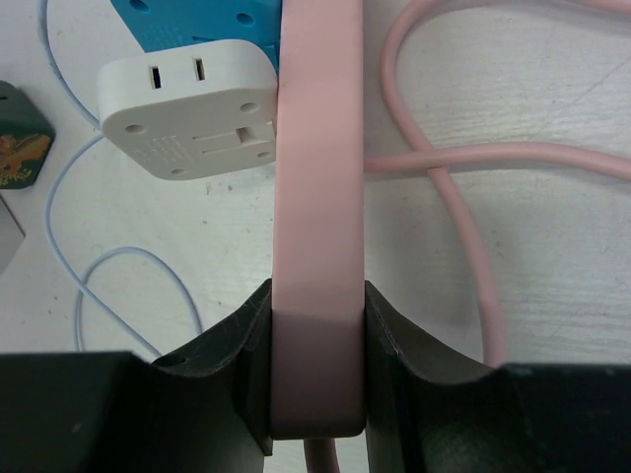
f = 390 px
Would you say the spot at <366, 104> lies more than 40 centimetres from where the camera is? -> No
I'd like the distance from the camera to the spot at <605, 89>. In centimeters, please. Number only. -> 14.6
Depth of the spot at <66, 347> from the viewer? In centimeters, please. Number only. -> 29.4
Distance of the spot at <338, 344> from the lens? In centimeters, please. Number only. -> 10.8
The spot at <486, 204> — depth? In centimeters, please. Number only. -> 16.7
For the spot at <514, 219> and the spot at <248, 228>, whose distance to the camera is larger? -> spot at <248, 228>
